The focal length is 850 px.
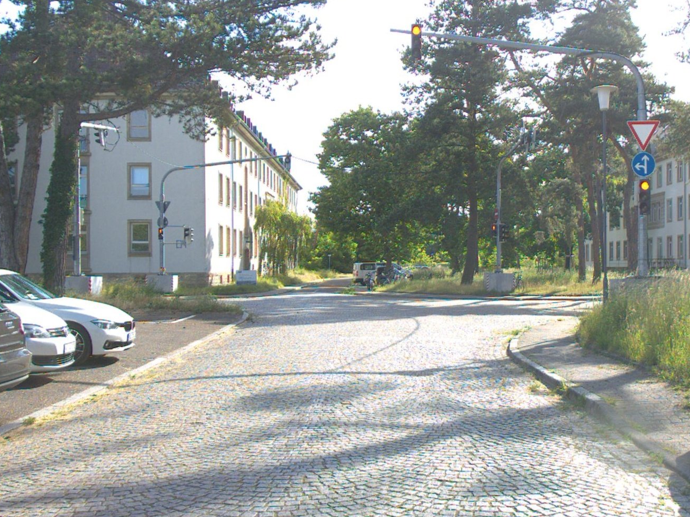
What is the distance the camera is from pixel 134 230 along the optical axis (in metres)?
58.1

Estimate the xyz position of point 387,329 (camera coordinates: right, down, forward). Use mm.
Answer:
(1016, 1611, 20116)

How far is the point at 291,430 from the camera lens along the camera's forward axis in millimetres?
8013

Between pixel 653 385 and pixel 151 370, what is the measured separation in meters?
7.72

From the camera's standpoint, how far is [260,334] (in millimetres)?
19667

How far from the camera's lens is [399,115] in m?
51.6

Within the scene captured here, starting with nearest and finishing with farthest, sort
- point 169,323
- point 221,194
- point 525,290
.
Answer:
point 169,323 < point 525,290 < point 221,194

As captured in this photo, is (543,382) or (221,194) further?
(221,194)

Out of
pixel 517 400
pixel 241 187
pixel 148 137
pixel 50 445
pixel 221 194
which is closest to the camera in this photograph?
pixel 50 445

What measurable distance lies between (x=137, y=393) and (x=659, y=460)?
20.8 ft

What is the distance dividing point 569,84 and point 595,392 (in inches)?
1374

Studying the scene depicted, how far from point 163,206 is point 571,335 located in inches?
1252

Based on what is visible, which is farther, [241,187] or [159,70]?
[241,187]

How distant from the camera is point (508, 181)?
45552 millimetres

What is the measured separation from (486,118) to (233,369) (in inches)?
1513

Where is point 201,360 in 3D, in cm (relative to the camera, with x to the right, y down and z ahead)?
(-241, 164, 1453)

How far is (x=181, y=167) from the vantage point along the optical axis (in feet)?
180

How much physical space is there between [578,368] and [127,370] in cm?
685

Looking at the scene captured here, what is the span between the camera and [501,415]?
8.75m

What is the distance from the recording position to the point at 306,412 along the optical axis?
9.02m

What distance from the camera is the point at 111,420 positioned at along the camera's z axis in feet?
29.0

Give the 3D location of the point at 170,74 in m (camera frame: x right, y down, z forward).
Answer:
(-4.98, -5.02, 24.70)

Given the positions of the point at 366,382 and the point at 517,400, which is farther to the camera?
the point at 366,382
